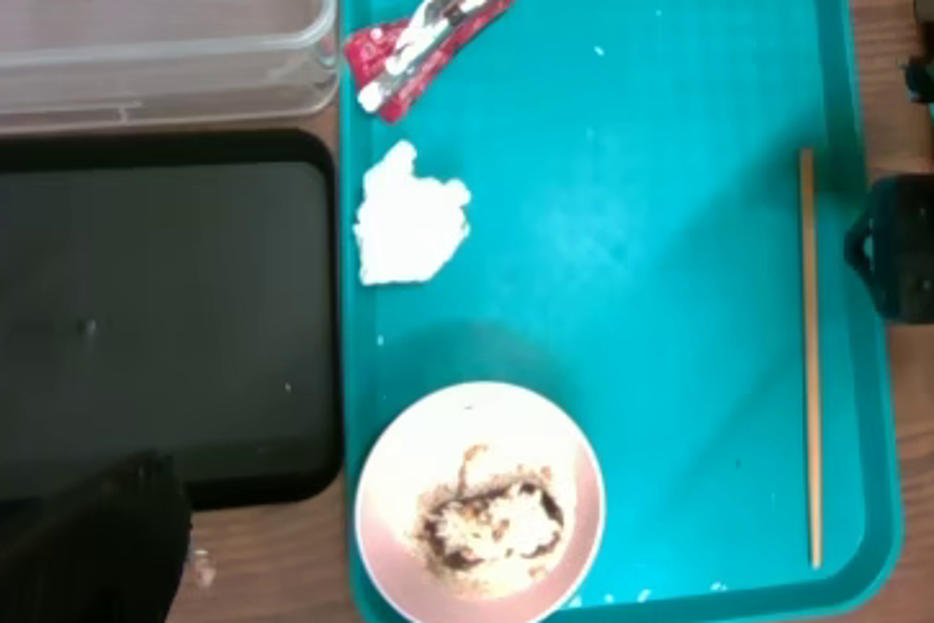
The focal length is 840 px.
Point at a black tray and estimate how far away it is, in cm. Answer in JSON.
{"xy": [52, 299], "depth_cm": 43.1}
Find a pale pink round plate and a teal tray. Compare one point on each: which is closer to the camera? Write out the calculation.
Pale pink round plate: pixel (492, 415), depth: about 43.4 cm
Teal tray: pixel (623, 111), depth: about 49.6 cm
Depths: 43.4 < 49.6
Closer: pale pink round plate
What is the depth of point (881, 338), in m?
0.487
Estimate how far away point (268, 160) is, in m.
0.458
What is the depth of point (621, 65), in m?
0.501
